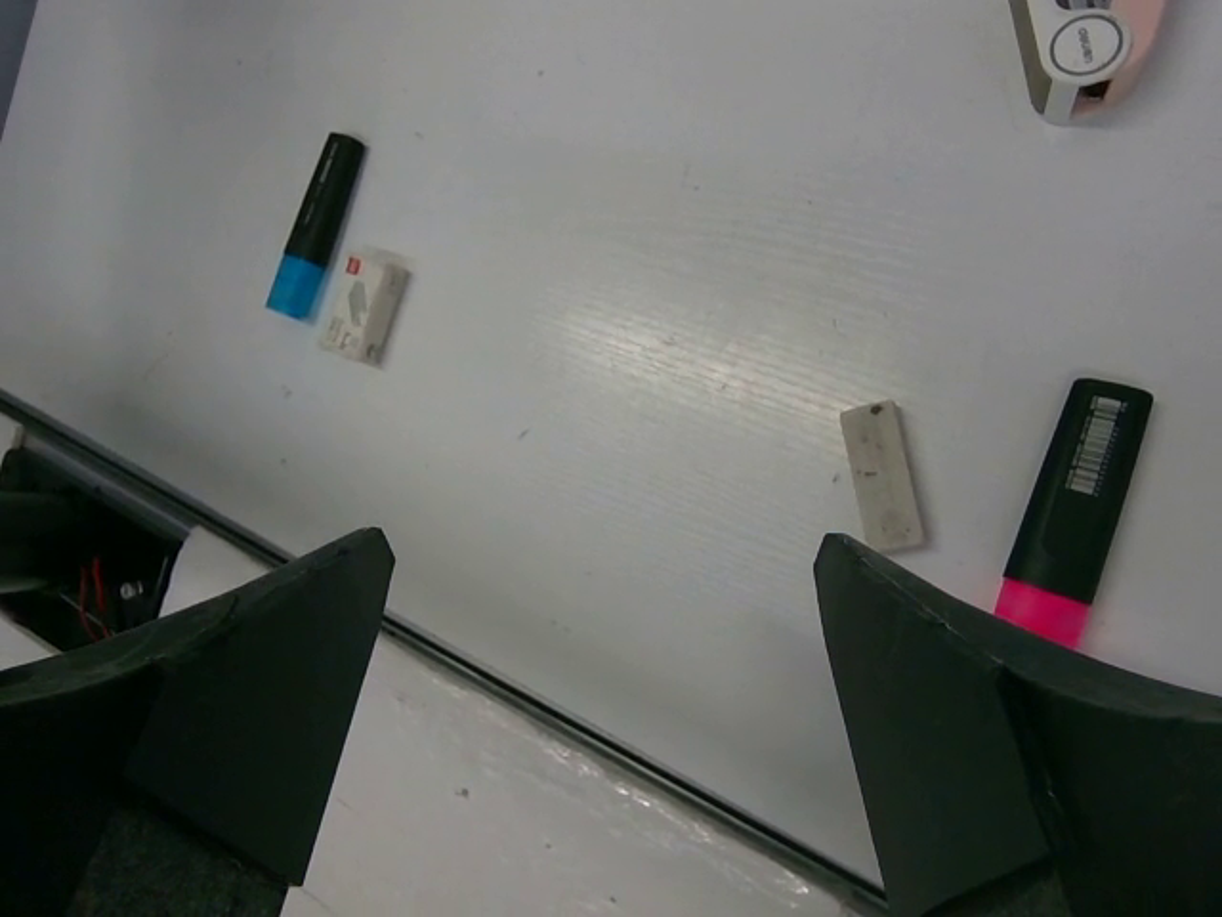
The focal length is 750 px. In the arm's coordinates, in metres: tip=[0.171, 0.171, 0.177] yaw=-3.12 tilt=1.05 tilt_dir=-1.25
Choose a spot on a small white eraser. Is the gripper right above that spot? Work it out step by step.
Small white eraser: at (884, 488)
Spot straight below the gripper: (803, 541)
Gap right in the image ≈ 0.033 m
Gap up in the image ≈ 0.019 m
Image right, in the arm's axes = (cos(yaw), sin(yaw)) = (cos(-3.12), sin(-3.12)) = (-1.000, -0.022)
Image up, in the arm's axes = (-sin(yaw), cos(yaw)) = (0.022, -1.000)
Move = gap right · image right + gap up · image up = 0.033 · (-1.000, -0.022) + 0.019 · (0.022, -1.000) = (-0.033, -0.020) m
Goal = tip + move = (0.171, 0.171) + (-0.033, -0.020) = (0.138, 0.151) m
Length of the move = √((-0.033)² + (-0.020)²) = 0.039 m
Lined up (within 0.02 m)? 0.039 ≥ 0.02, so no
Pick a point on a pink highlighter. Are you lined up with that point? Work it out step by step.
Pink highlighter: at (1054, 568)
Spot straight below the gripper: (803, 541)
Gap right in the image ≈ 0.087 m
Gap up in the image ≈ -0.008 m
Image right, in the arm's axes = (cos(yaw), sin(yaw)) = (cos(-3.12), sin(-3.12)) = (-1.000, -0.022)
Image up, in the arm's axes = (-sin(yaw), cos(yaw)) = (0.022, -1.000)
Move = gap right · image right + gap up · image up = 0.087 · (-1.000, -0.022) + (-0.008) · (0.022, -1.000) = (-0.087, 0.006) m
Goal = tip + move = (0.171, 0.171) + (-0.087, 0.006) = (0.084, 0.177) m
Length of the move = √((-0.087)² + 0.006²) = 0.087 m
Lined up (within 0.02 m)? 0.087 ≥ 0.02, so no
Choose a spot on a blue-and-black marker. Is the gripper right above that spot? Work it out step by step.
Blue-and-black marker: at (319, 218)
Spot straight below the gripper: (803, 541)
Gap right in the image ≈ -0.256 m
Gap up in the image ≈ 0.173 m
Image right, in the arm's axes = (cos(yaw), sin(yaw)) = (cos(-3.12), sin(-3.12)) = (-1.000, -0.022)
Image up, in the arm's axes = (-sin(yaw), cos(yaw)) = (0.022, -1.000)
Move = gap right · image right + gap up · image up = -0.256 · (-1.000, -0.022) + 0.173 · (0.022, -1.000) = (0.260, -0.167) m
Goal = tip + move = (0.171, 0.171) + (0.260, -0.167) = (0.431, 0.004) m
Length of the move = √(0.260² + (-0.167)²) = 0.309 m
Lined up (within 0.02 m)? 0.309 ≥ 0.02, so no
